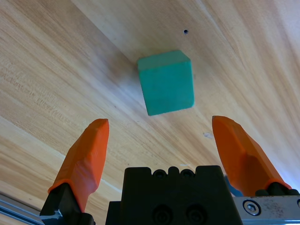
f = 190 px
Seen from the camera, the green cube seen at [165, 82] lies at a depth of 14.2cm.
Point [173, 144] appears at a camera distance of 22.5cm.
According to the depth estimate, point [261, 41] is 17.1cm from the camera.
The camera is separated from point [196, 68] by 18.0cm.
